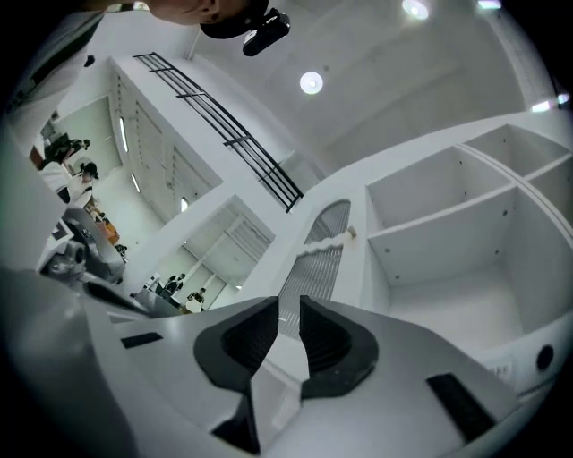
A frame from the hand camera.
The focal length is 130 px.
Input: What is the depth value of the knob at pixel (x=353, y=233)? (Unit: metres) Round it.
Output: Roughly 0.33 metres from the viewpoint.
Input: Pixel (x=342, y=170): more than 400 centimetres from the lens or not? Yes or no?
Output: No.
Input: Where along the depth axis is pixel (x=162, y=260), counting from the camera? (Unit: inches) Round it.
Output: Approximately 38 inches.
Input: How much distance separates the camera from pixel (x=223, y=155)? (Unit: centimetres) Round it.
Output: 163 centimetres from the camera.
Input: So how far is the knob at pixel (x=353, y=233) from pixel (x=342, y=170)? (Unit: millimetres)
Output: Roughly 2083 millimetres in a straight line.
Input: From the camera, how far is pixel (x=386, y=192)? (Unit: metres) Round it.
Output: It's roughly 0.48 metres from the lens.
